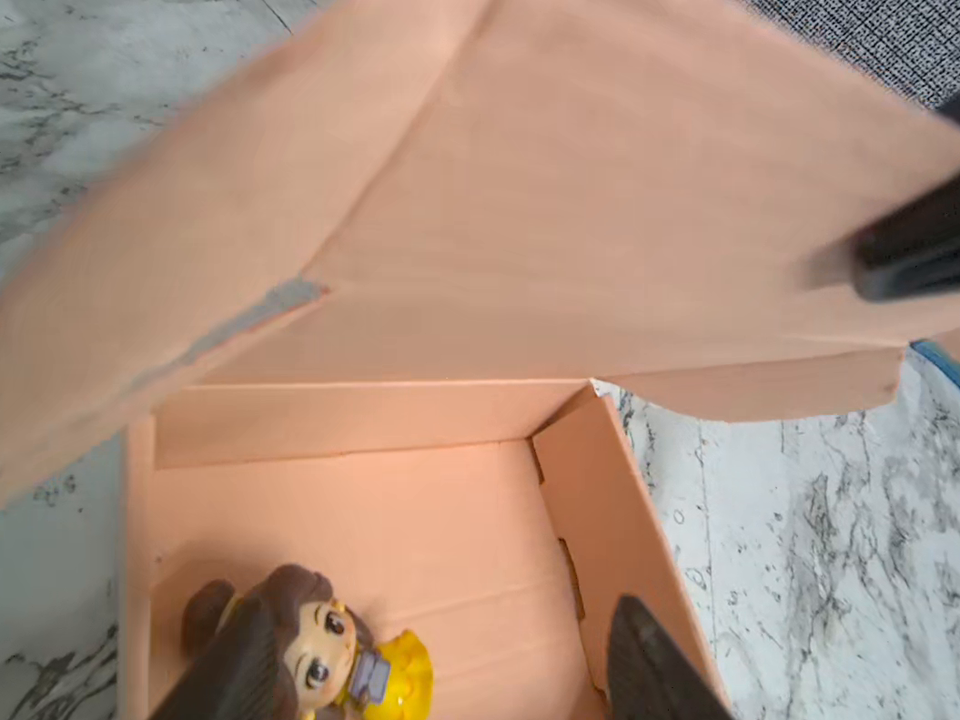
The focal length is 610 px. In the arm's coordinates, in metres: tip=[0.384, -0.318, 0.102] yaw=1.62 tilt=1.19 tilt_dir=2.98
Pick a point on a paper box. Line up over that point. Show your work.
Paper box: pixel (541, 176)
Going straight down, the gripper lands at: (298, 685)
Offset right in the image ≈ -0.023 m, after correcting for the viewing angle (in raw pixels, the point is right of the landing spot)
Offset up in the image ≈ 0.018 m
Image right, in the arm's axes = (cos(yaw), sin(yaw)) = (cos(1.62), sin(1.62)) = (-0.049, 0.999)
Image up, in the arm's axes = (-sin(yaw), cos(yaw)) = (-0.999, -0.049)
Move = offset right * image right + offset up * image up = -0.023 * (-0.049, 0.999) + 0.018 * (-0.999, -0.049) = (-0.017, -0.024) m
New position = tip + move = (0.384, -0.318) + (-0.017, -0.024) = (0.367, -0.342) m
Distance to move = sqrt((-0.017)^2 + (-0.024)^2) = 0.029 m
Already lined up (within 0.02 m)? 0.029 >= 0.02, so no
